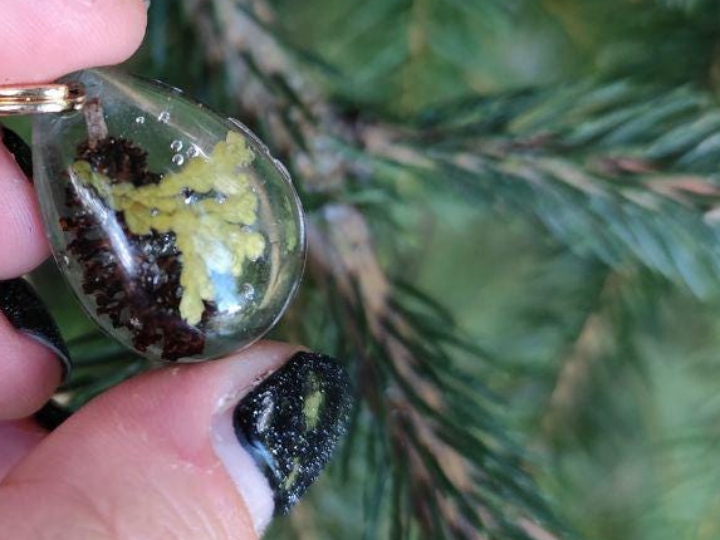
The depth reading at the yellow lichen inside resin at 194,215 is 4.6 inches.
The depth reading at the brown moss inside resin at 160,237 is 4.6 inches.
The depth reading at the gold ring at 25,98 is 4.9 inches.
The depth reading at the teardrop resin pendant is 4.6 inches.
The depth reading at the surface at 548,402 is 6.3 inches.
